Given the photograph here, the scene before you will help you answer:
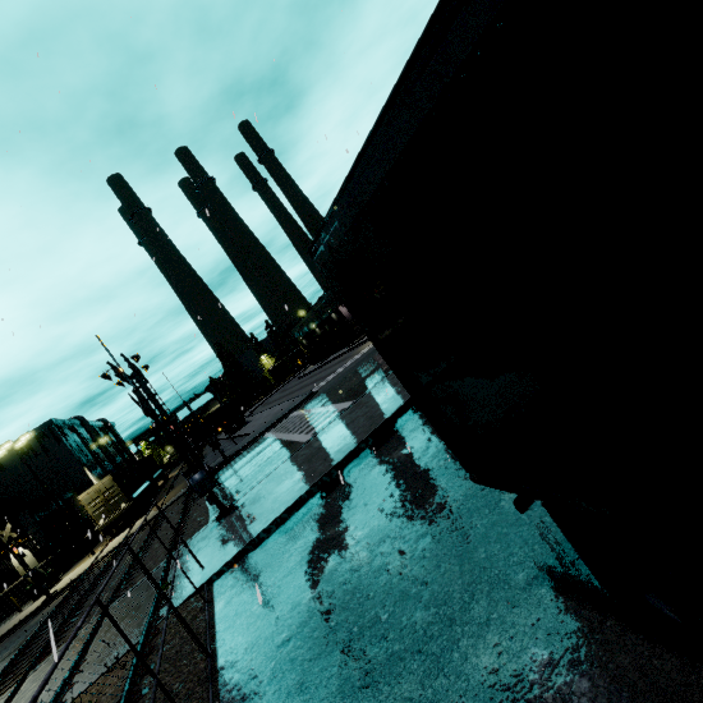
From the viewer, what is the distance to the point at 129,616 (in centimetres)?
1056

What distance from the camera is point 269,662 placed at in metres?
5.36

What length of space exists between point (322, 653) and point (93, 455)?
237 feet

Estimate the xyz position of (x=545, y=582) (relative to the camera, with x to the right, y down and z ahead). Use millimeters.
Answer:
(1901, 2297, 4171)

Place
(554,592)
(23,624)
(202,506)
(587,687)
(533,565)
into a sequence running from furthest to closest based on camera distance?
(23,624)
(202,506)
(533,565)
(554,592)
(587,687)

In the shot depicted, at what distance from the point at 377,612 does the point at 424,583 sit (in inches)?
28.7

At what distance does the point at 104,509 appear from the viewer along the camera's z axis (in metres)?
31.6

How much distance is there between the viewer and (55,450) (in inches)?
2146

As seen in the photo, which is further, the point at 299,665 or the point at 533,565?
the point at 299,665

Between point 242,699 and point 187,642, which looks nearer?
point 242,699

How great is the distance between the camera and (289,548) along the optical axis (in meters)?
8.59

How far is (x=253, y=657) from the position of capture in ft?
18.6

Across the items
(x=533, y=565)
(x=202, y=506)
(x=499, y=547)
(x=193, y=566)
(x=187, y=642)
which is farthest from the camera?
(x=202, y=506)

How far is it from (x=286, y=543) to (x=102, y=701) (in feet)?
12.7

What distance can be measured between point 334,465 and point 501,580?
6442mm

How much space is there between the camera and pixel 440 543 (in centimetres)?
578

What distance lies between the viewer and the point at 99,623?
11.6 metres

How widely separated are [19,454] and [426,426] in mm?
31682

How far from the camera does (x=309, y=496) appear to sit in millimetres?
10280

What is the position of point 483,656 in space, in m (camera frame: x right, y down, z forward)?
(1.21, 2.82, 3.91)

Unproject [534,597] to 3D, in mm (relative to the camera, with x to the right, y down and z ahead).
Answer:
(1765, 2401, 4096)

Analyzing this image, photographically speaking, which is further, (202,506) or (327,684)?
(202,506)

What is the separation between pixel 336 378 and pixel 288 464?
17.7m
